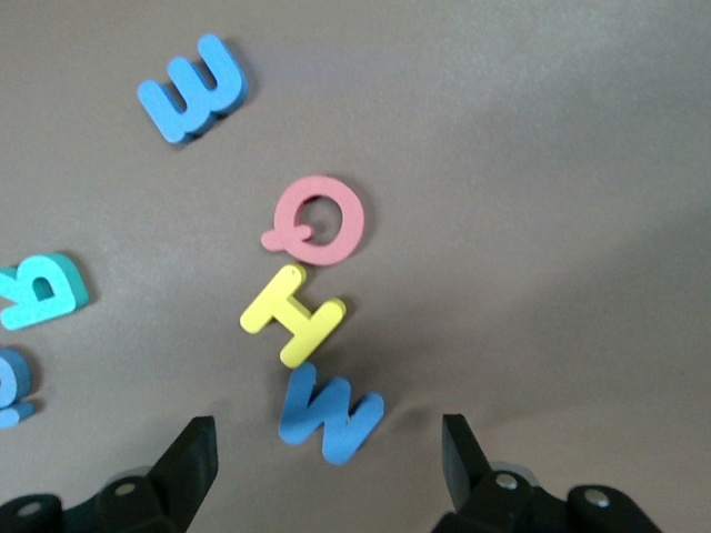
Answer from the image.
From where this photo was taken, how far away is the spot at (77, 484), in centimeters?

The spot at (77, 484) lies at roughly 19.0 cm from the camera.

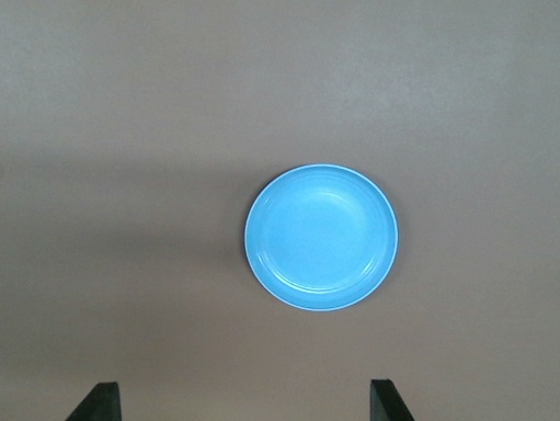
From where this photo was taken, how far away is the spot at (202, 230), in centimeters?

The spot at (202, 230) lies at roughly 57.9 cm from the camera.

